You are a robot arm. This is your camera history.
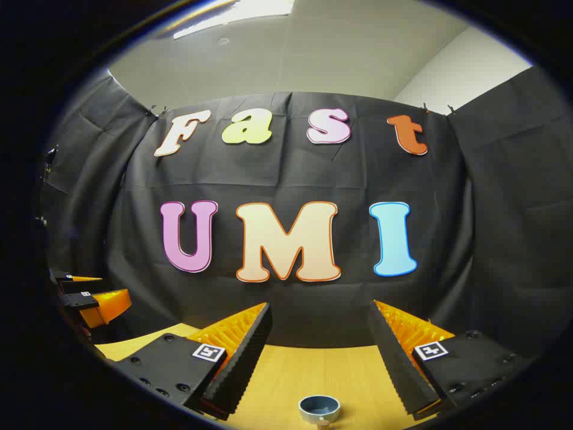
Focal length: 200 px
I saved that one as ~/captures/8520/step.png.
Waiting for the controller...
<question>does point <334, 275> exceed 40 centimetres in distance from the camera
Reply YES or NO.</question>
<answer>YES</answer>
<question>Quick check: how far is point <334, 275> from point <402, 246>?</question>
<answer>26.9 centimetres</answer>
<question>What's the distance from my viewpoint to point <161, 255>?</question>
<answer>61.6 centimetres</answer>
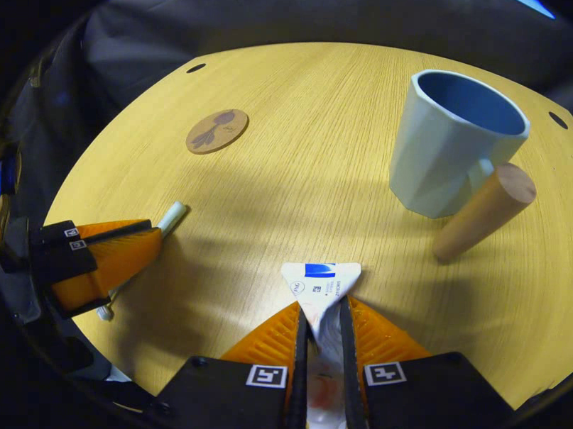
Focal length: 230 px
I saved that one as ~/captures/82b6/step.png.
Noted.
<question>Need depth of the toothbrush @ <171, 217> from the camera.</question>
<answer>20.5 centimetres</answer>
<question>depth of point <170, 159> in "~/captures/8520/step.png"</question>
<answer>65.8 centimetres</answer>
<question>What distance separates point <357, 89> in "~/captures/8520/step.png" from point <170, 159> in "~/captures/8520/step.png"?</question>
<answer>234.1 centimetres</answer>
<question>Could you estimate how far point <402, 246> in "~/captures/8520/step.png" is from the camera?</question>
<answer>57.3 centimetres</answer>
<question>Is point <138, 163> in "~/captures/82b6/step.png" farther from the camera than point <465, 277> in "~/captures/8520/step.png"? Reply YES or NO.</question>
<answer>NO</answer>
